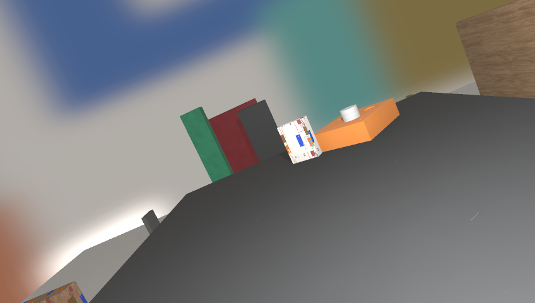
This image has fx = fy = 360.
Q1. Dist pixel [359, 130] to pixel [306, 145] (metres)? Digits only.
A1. 0.170

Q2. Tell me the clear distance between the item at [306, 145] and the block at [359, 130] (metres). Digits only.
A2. 0.007

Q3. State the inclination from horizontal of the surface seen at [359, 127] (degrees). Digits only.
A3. 90

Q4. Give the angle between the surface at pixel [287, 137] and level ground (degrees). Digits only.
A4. 90

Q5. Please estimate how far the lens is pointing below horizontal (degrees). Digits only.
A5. 9

